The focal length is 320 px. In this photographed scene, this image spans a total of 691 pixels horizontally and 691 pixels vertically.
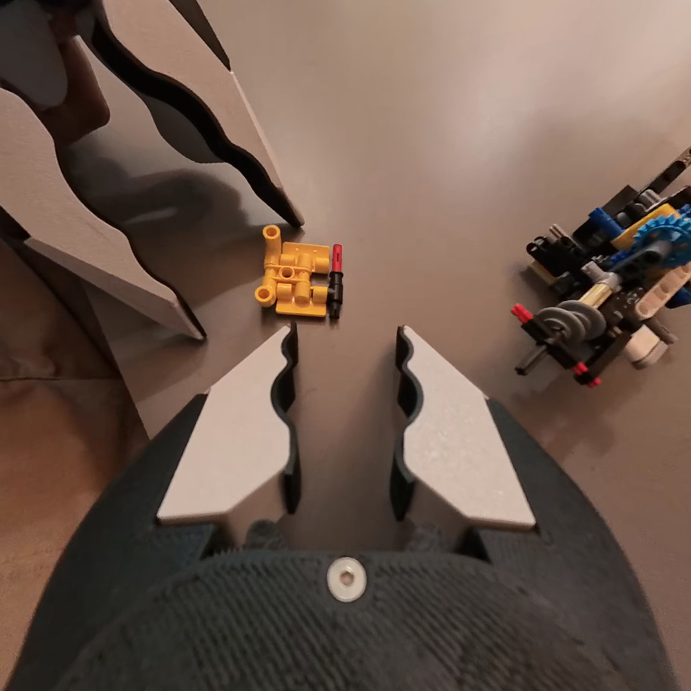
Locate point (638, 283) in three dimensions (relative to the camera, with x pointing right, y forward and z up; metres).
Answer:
(0.127, 0.139, 0.026)

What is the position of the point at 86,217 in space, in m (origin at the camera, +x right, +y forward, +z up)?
(-0.086, 0.110, 0.042)

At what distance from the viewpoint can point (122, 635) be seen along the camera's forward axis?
0.043m

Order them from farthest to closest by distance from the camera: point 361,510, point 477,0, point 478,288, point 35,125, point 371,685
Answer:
point 477,0, point 478,288, point 361,510, point 35,125, point 371,685

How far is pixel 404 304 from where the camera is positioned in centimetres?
16.7

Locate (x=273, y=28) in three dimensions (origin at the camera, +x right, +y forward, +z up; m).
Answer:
(-0.047, 0.220, 0.207)

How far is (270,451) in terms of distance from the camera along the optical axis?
0.075 m

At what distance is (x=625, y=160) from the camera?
0.213 meters

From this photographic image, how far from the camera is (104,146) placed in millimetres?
180

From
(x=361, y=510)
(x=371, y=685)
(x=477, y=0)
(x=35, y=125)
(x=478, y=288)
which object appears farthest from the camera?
(x=477, y=0)

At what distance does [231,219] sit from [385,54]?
16.2cm

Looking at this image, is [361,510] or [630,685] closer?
[630,685]

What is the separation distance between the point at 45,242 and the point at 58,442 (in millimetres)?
101

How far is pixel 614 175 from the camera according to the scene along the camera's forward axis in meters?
0.208

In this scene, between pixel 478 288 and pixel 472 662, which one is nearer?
pixel 472 662

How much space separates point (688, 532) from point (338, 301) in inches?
7.59

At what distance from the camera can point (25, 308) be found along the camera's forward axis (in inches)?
6.27

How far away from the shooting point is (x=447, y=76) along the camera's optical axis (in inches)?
8.74

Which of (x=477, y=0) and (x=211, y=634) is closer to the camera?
(x=211, y=634)

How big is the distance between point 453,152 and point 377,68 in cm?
7.9

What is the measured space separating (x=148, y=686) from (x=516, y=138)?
0.278 metres

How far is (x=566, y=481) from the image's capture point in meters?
0.068

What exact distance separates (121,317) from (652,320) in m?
0.260
